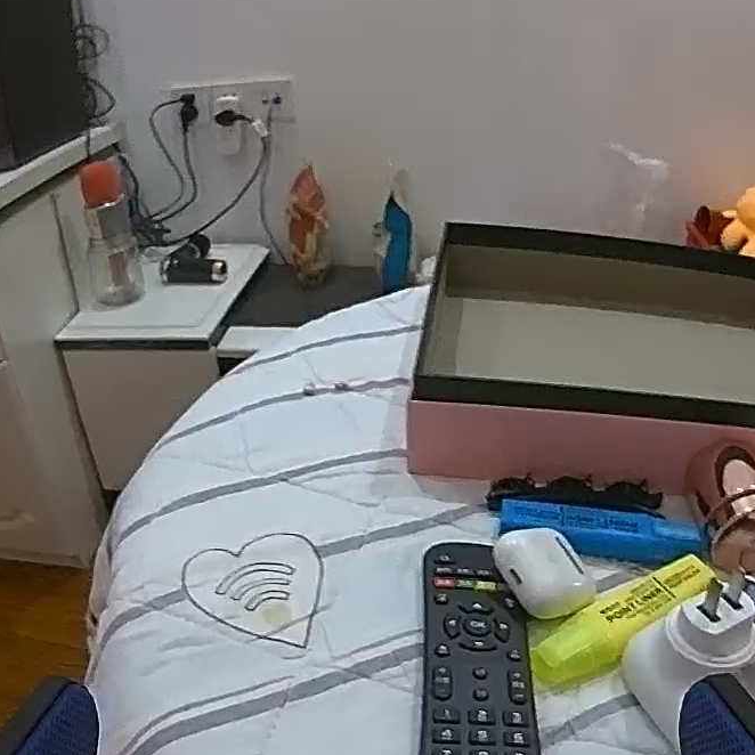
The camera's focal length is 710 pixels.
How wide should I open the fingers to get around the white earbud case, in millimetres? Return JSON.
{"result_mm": 44}
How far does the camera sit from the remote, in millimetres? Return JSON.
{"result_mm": 250}
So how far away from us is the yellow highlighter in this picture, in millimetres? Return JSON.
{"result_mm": 279}
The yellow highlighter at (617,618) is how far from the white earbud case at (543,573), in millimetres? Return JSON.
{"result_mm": 37}
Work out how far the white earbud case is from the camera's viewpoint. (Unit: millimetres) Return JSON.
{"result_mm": 285}
